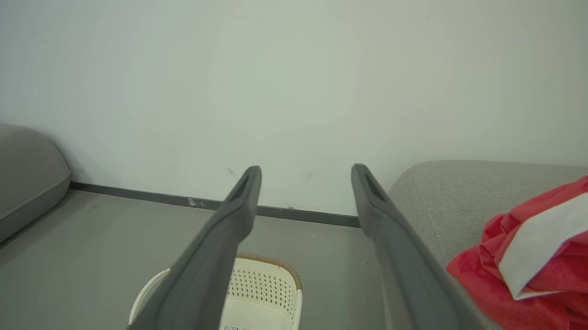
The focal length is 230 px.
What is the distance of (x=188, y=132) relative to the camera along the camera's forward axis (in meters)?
0.672

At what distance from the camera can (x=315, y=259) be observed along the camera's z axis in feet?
2.075

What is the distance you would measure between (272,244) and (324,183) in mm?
244

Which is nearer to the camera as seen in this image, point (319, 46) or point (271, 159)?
point (319, 46)

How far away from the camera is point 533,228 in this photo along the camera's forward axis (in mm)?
159

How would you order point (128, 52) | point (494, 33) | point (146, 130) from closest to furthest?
point (494, 33) → point (128, 52) → point (146, 130)

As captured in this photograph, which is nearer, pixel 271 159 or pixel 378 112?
pixel 378 112

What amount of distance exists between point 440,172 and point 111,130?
950 mm

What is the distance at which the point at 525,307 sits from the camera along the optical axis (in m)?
0.167

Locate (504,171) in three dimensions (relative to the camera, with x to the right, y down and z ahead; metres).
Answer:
(0.352, 0.013, 0.363)

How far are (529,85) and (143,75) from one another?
893 mm

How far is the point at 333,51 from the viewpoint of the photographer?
46.8cm

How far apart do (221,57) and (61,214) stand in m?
0.916

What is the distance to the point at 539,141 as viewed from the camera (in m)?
0.457

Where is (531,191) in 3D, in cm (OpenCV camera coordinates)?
(33.8, 4.1, 30.4)

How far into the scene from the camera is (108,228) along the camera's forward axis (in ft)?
2.538

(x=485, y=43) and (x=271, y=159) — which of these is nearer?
(x=485, y=43)

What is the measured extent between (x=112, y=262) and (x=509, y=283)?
88.5cm

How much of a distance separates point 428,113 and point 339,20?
0.887 ft

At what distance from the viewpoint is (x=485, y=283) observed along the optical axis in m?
0.204

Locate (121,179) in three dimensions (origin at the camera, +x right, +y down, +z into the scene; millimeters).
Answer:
(-679, 64, 874)

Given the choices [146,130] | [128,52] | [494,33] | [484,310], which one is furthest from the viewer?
[146,130]

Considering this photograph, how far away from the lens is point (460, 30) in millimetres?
395
